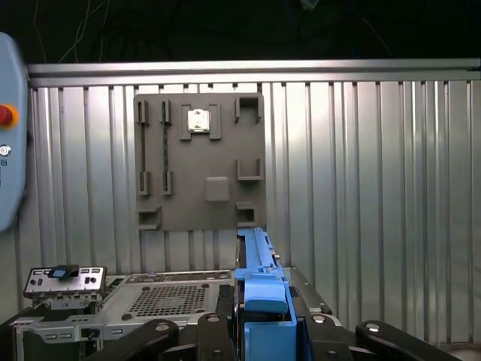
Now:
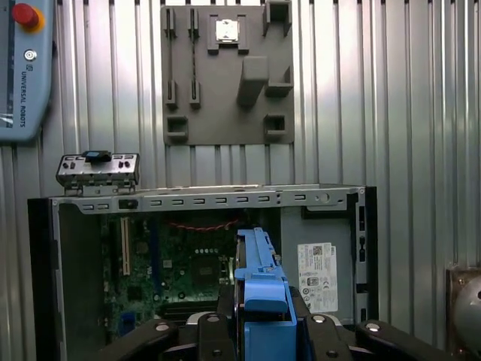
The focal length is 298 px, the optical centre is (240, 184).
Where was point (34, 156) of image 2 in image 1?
[11, 244]
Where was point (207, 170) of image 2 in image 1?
[181, 253]
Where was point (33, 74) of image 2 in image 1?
[7, 169]
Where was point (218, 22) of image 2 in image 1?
[190, 112]
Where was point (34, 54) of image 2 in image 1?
[8, 149]
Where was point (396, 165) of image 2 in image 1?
[367, 246]
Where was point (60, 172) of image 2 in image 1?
[27, 289]
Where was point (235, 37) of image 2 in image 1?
[206, 127]
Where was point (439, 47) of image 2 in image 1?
[410, 128]
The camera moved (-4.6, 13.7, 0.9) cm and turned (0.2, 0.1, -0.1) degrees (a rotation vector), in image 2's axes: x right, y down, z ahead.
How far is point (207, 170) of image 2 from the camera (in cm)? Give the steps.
Match in image 1: (181, 253)
Lens distortion: small
With the camera's turn undone = (181, 253) rotated by (-0.2, -0.1, 0.1) degrees = (180, 254)
Shift in y = 254 - 170 = 84 px
Pixels from centre = 254 - 184 = 70 px
Depth = (focal length × move down - pixels from centre × move ahead) / shift = (298 × 13.7 - 70 × 0.9) / 84 = (4082.6 - 63) / 84 = 4019.6 / 84 = 47.9 cm
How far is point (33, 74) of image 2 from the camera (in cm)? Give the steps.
Match in image 1: (7, 169)
Lens distortion: small
With the camera's turn undone = (7, 169) rotated by (-0.2, -0.1, 0.1) degrees = (6, 170)
Shift in y = 170 - 74 = 96 px
Pixels from centre = 170 - 184 = -14 px
Depth = (focal length × move down - pixels from centre × move ahead) / shift = (298 × 13.7 - (-14) × 0.9) / 96 = (4082.6 - (-12.6)) / 96 = 4095.2 / 96 = 42.7 cm
